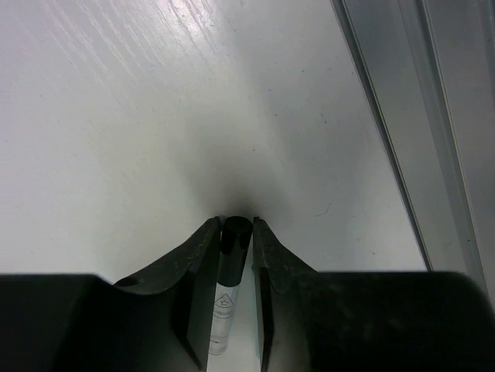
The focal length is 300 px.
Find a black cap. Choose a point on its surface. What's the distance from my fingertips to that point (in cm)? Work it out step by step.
Where the fingertips would meet: at (236, 224), depth ~ 14.9 cm
Black cap: at (237, 228), depth ~ 14.0 cm
Forward = object depth - fingertip depth = 14.0 - 14.9 = -0.9 cm
Right of the fingertips ~ 0.1 cm
Down from the fingertips ~ 0.1 cm
Straight-line distance = sqrt(forward**2 + right**2 + down**2) = sqrt((-0.9)**2 + 0.1**2 + 0.1**2) = 0.9 cm
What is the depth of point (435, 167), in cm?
14.1
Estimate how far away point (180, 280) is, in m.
0.072
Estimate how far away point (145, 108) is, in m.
0.124
